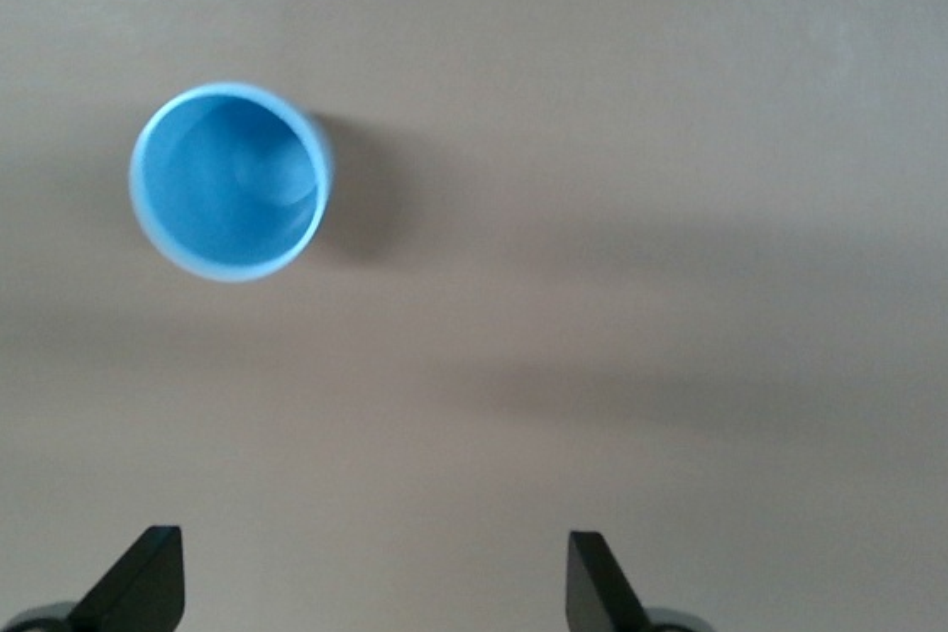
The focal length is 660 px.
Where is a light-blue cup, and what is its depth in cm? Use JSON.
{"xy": [229, 163], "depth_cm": 35.5}
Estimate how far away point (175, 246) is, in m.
0.277
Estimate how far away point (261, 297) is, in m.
0.388
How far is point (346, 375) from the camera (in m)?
0.401
